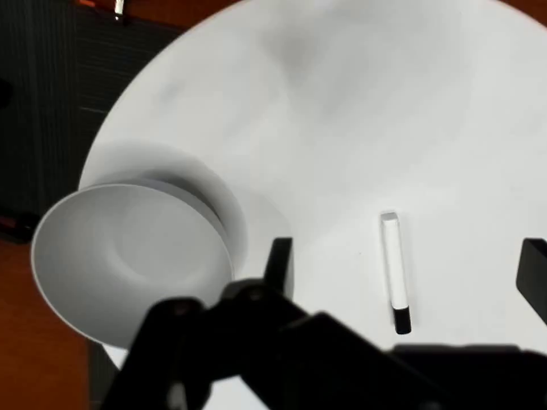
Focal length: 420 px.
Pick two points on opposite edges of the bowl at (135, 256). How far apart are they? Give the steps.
Real size ≈ 16.8 cm
Edge pixels: (45, 300), (210, 213)
Size in the image = √((210 - 45)² + (300 - 213)²) = 187 px
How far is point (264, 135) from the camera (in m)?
0.387
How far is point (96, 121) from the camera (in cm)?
108.3
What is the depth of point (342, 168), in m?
0.402
